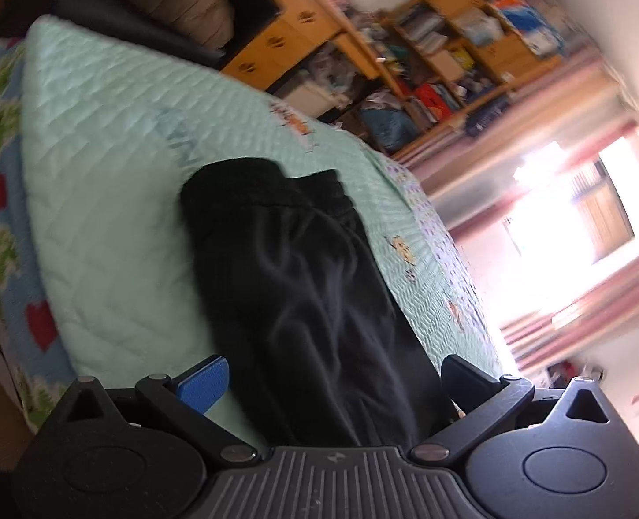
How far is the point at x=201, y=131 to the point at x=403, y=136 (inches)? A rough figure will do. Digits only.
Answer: 83
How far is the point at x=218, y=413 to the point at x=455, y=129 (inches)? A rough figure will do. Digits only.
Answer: 93
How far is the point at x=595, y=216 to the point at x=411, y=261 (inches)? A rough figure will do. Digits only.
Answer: 124
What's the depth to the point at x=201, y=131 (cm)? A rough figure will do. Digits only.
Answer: 27
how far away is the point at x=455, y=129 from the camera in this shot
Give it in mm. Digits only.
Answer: 2043
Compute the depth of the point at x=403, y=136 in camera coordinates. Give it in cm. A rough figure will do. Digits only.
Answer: 212
